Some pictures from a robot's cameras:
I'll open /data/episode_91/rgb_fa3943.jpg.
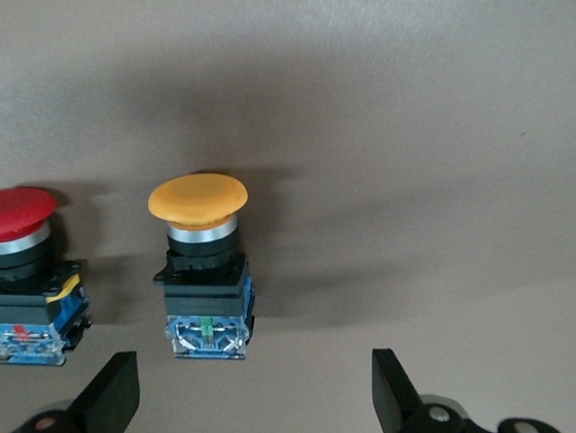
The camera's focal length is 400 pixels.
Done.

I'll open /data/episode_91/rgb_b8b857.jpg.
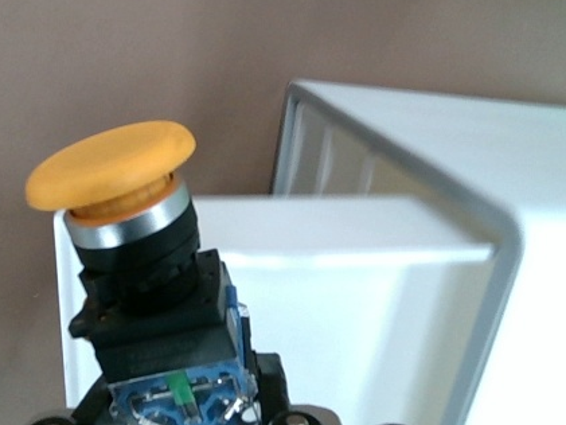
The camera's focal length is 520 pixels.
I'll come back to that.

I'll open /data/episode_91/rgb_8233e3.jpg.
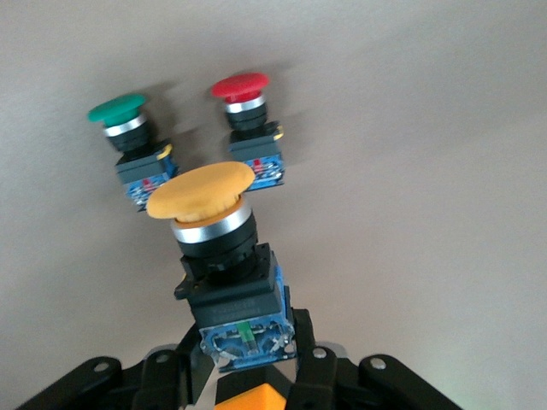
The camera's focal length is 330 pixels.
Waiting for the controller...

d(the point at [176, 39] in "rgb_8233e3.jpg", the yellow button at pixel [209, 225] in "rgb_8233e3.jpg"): 168 mm
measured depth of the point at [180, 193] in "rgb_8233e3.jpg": 115 mm
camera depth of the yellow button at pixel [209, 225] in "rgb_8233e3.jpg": 111 mm
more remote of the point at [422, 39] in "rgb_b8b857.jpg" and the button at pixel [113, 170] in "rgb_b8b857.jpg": the point at [422, 39] in "rgb_b8b857.jpg"
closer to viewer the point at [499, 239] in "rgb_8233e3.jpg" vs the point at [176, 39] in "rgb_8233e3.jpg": the point at [176, 39] in "rgb_8233e3.jpg"
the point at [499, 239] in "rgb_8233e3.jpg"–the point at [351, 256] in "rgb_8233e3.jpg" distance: 144 mm
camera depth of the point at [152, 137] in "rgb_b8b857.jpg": 120 mm
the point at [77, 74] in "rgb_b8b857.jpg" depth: 389 mm
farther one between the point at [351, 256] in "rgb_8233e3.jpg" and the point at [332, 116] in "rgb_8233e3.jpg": the point at [351, 256] in "rgb_8233e3.jpg"
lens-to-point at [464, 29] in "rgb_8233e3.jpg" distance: 227 mm
